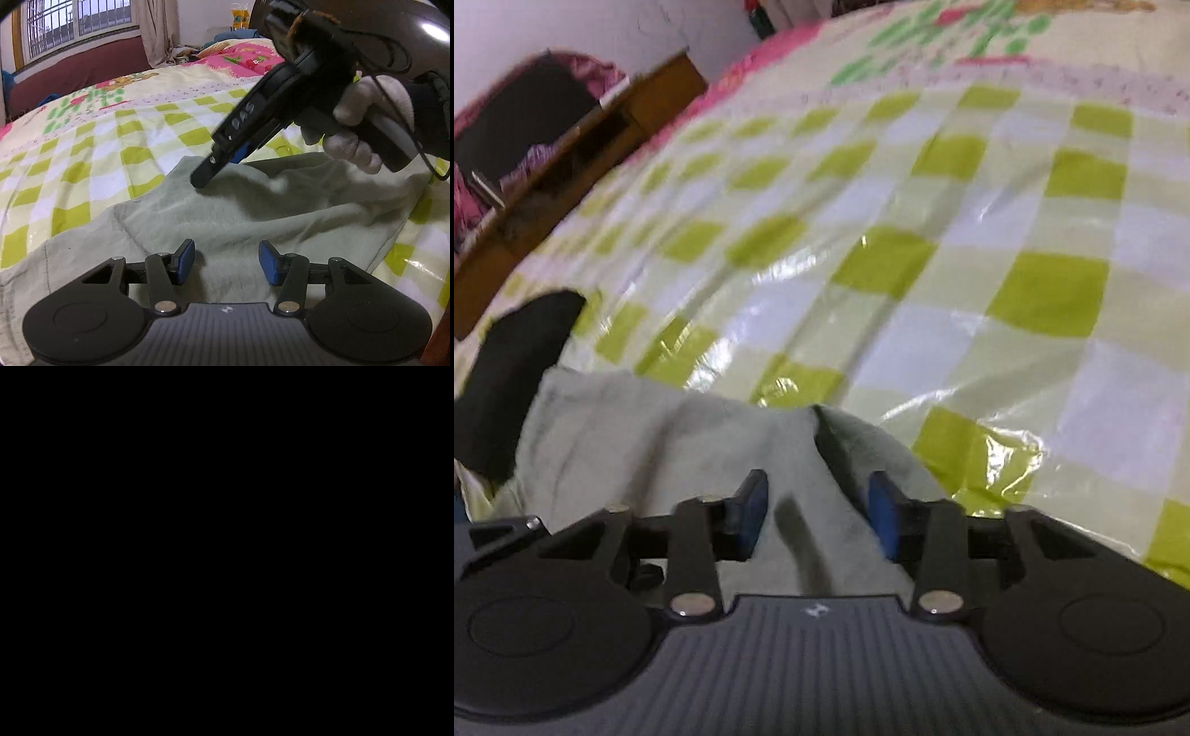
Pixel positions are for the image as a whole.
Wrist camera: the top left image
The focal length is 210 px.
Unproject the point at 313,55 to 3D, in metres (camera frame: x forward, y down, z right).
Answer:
(0.121, -0.105, 0.065)

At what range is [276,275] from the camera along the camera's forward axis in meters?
0.103

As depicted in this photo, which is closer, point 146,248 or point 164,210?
point 146,248

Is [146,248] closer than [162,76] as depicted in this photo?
Yes

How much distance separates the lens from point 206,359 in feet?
0.129

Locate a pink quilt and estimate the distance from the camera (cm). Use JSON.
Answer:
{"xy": [239, 59], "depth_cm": 79.7}

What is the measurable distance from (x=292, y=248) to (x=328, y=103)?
0.125 m

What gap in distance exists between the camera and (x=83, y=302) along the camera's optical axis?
52mm

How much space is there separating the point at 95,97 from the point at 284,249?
2.754 ft

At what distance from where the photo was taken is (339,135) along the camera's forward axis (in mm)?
154

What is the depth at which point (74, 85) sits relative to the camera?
1402 mm

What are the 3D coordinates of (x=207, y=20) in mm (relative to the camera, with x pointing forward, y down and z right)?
(1727, -1954, -225)

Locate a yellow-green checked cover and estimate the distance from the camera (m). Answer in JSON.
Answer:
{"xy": [98, 157], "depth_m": 0.306}

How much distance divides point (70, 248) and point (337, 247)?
0.252 metres

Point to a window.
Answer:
(75,25)

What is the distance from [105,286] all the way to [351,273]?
0.104m

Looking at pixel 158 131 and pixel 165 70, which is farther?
pixel 165 70

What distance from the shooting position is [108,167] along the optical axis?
0.930ft

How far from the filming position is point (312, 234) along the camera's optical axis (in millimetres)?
177

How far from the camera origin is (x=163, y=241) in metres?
0.169
